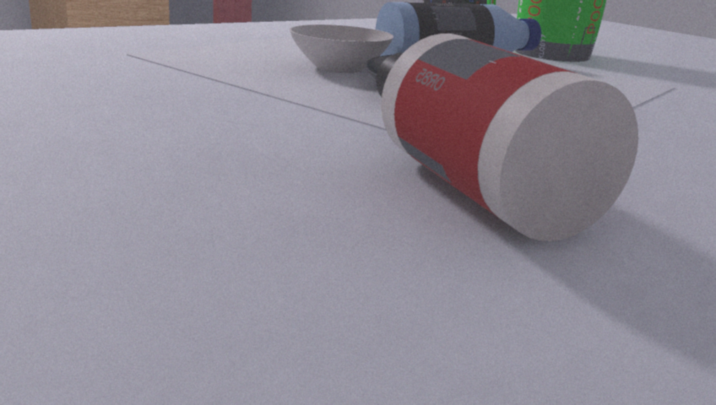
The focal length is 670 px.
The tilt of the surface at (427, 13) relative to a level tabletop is 41°.
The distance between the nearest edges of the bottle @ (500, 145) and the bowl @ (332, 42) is 14.3 centimetres.
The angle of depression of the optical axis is 22°.
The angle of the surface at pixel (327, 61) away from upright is 44°.
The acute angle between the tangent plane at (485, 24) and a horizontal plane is 61°.
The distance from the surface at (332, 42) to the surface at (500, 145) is 29.8 centimetres.
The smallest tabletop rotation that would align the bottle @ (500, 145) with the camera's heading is 25°.
